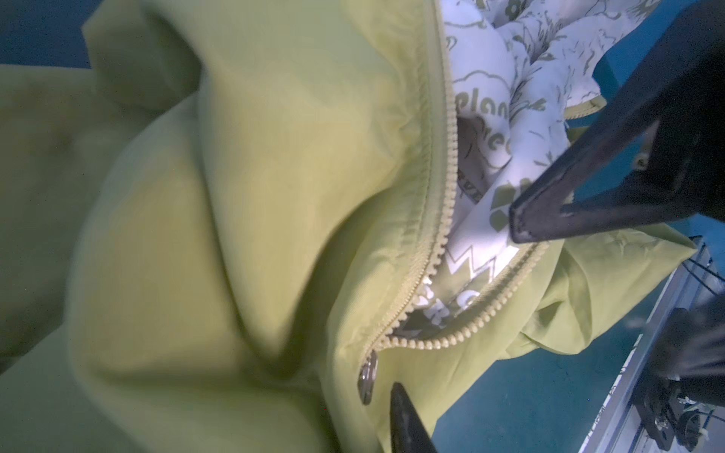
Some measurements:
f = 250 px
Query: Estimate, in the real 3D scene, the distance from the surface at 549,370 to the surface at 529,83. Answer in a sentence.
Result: As the crow flies, the surface at 549,370 to the surface at 529,83 is 24.4 cm.
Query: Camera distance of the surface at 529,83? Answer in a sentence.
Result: The z-distance from the camera to the surface at 529,83 is 13.2 cm.
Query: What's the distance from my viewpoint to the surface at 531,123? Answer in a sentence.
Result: In this image, the depth of the surface at 531,123 is roughly 11.8 cm.
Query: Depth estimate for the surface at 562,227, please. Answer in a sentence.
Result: Seen from the camera, the surface at 562,227 lies at a depth of 9.0 cm.
